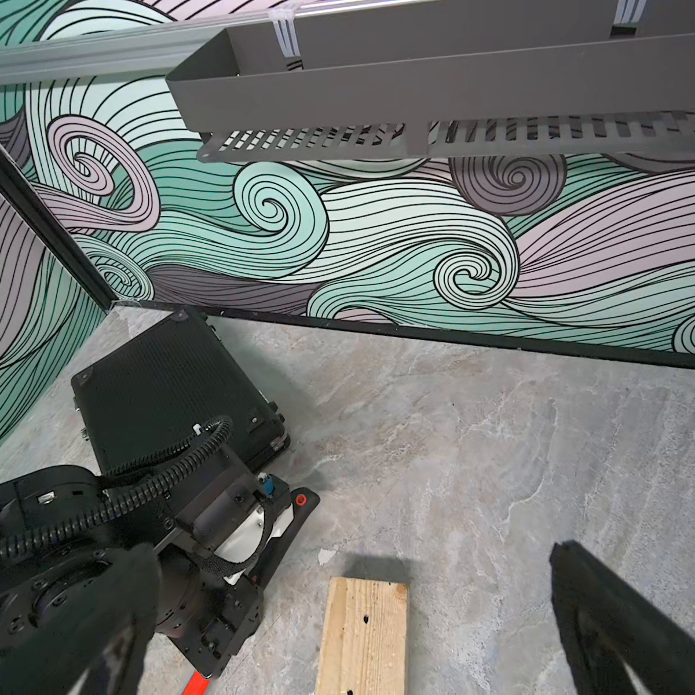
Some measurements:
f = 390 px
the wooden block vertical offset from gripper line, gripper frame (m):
down 0.300
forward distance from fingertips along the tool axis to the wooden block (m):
0.132
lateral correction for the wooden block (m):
right 0.012
